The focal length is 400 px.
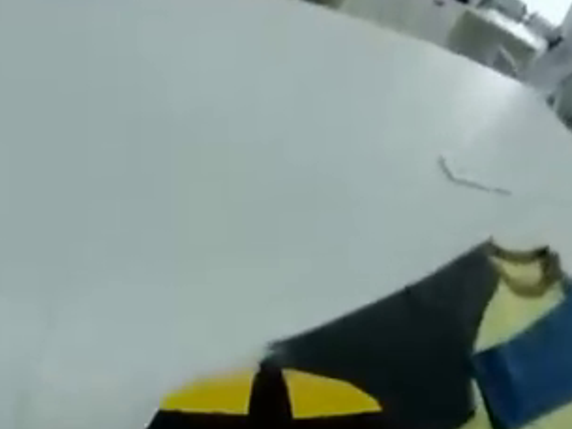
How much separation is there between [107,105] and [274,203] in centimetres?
21.7

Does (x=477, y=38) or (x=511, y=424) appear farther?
(x=477, y=38)

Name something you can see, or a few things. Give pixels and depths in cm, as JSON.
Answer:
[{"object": "dark grey sleeve", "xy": [389, 351], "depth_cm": 30.5}]

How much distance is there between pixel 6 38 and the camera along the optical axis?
431 mm

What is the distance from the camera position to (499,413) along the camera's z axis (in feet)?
0.926

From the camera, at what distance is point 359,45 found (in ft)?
2.515

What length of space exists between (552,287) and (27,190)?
60.1cm

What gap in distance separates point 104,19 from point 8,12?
18.3 centimetres

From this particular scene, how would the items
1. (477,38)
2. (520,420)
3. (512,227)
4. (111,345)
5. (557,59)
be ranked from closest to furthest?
(111,345), (520,420), (512,227), (557,59), (477,38)

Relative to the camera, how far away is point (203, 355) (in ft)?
0.847

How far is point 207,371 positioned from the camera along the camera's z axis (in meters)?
0.251

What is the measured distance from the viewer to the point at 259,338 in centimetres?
28.1

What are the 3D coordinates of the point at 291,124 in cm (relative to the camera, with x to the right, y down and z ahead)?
(0.7, -11.0, 48.0)

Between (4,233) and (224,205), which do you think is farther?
(224,205)

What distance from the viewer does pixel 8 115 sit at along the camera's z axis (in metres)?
0.340

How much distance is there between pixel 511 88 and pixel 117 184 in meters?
1.134

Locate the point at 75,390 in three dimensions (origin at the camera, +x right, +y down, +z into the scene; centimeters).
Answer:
(-13.1, 11.3, 20.9)

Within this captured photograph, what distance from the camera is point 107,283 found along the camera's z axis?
0.879ft
